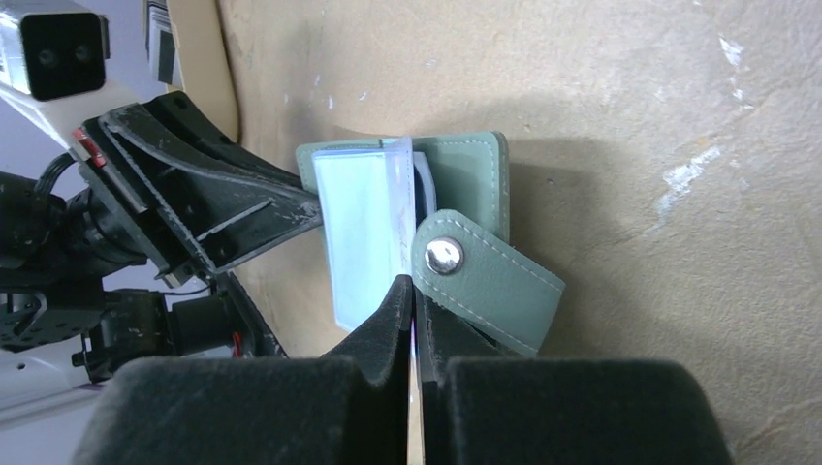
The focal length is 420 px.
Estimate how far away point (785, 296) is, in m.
0.085
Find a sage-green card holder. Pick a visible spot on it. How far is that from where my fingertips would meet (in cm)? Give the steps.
Where the fingertips would meet: at (414, 282), depth ≈ 15.0 cm
Sage-green card holder: at (497, 290), depth ≈ 10.8 cm
Forward = object depth - fingertip depth = 10.8 - 15.0 = -4.2 cm
Right of the fingertips ≈ 2.2 cm
Down from the fingertips ≈ -0.2 cm
Total distance = √(forward² + right² + down²) = √((-4.2)² + 2.2² + (-0.2)²) = 4.7 cm
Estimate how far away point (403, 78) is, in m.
0.178
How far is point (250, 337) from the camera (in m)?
0.436
